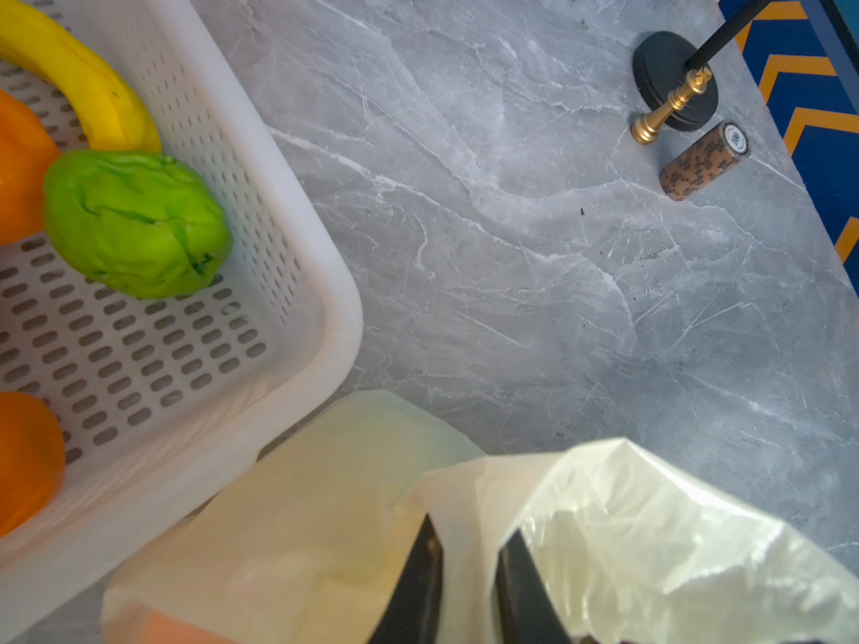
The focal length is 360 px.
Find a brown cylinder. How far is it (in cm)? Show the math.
Pixel: (703, 162)
Edges: (692, 145), (715, 177)
Size in the image = √((715 - 692)² + (177 - 145)²) = 39 px
Real size ≈ 3.7 cm
Distance = focal length × real size / size in the image = 360 × 3.7 / 39 = 34.2 cm
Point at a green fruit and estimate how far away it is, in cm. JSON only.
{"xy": [134, 224], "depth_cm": 16.0}
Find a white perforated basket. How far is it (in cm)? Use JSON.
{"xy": [311, 312], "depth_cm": 16.3}
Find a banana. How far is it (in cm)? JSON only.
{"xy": [78, 84], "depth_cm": 19.2}
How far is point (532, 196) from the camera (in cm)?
32.8
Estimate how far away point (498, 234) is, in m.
0.308
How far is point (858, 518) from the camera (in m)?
0.387
